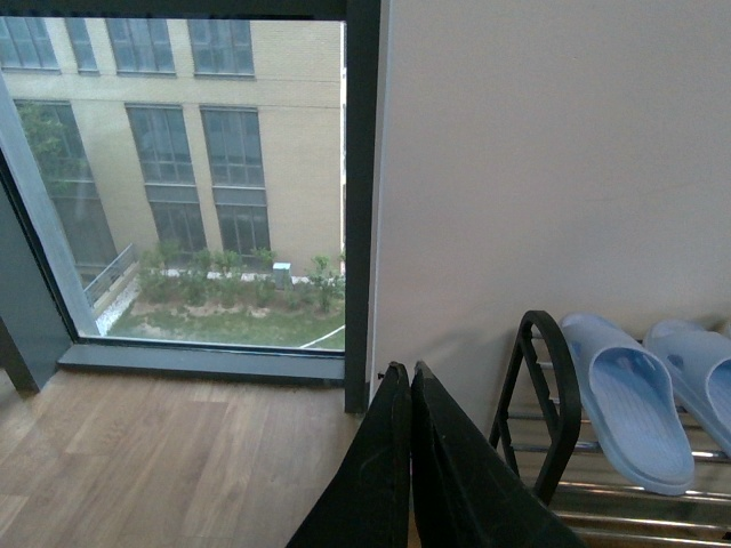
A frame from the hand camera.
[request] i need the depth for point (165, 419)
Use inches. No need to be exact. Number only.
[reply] 44
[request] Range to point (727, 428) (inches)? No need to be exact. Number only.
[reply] 18
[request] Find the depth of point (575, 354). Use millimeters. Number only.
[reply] 537
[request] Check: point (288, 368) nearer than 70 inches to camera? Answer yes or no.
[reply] yes
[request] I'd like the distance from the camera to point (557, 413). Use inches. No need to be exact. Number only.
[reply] 20
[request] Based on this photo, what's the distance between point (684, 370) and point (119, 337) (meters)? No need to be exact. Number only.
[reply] 1.30
